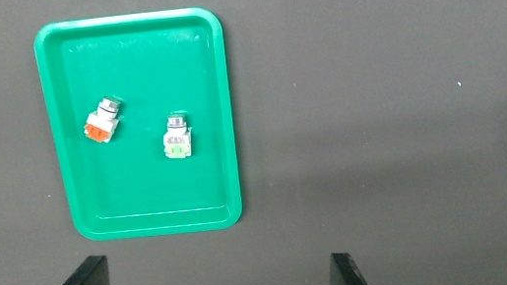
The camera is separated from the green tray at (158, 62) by 56.1 centimetres.
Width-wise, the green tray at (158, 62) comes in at 26.4 centimetres.
